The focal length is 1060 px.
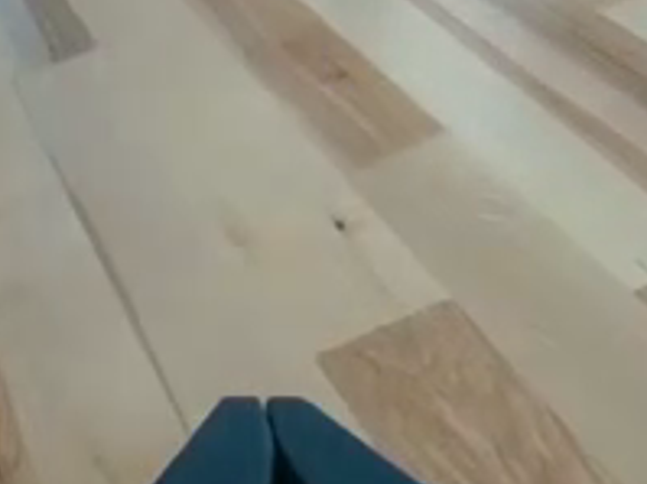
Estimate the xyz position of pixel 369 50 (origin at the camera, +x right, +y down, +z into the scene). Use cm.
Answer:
(1.8, -8.4, 47.3)

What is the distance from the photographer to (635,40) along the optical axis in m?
0.449

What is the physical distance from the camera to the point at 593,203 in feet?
1.226

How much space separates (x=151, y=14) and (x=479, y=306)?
26.9 centimetres

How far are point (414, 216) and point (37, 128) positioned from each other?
0.183 metres

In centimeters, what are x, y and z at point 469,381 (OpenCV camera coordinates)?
(4.1, 4.1, 31.7)

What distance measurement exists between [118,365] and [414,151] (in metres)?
0.143

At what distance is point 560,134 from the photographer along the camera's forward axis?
0.406m

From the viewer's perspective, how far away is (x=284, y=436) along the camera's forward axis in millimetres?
94

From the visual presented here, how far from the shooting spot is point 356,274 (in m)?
0.360

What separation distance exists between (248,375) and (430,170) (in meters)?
0.115

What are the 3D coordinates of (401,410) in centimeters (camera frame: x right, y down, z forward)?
(2.1, 4.9, 31.2)

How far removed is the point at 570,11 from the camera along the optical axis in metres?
0.474

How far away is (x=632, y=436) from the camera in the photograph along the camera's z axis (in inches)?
11.63

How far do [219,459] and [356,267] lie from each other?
275 millimetres

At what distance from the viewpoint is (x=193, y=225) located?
39.3 cm

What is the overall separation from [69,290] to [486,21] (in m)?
0.224

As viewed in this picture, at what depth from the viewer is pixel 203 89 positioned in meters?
0.468
